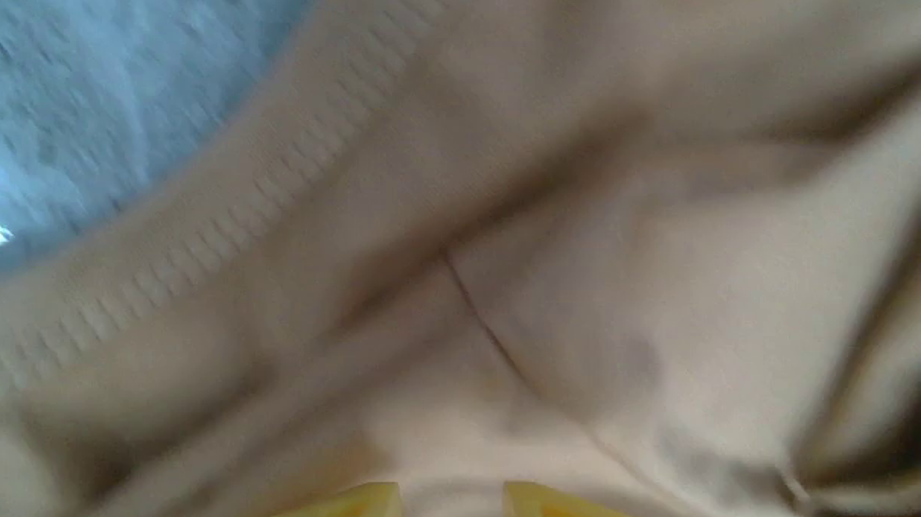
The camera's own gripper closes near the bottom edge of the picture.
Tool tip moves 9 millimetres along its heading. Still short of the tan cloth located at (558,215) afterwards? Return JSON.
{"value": true}
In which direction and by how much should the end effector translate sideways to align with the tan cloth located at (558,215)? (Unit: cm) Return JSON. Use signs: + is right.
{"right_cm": 1.7}
